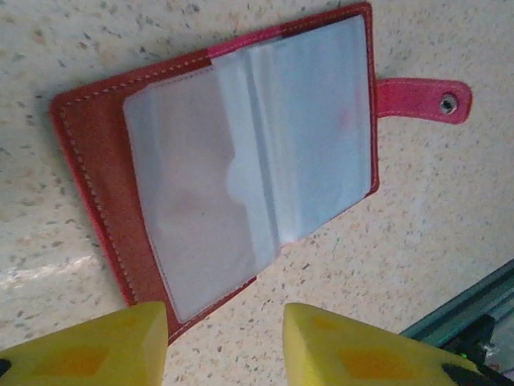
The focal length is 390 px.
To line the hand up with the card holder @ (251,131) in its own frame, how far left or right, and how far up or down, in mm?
The gripper should go 10 mm right and 20 mm up.
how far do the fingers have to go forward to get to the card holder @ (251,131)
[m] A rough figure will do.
Still 0.08 m.
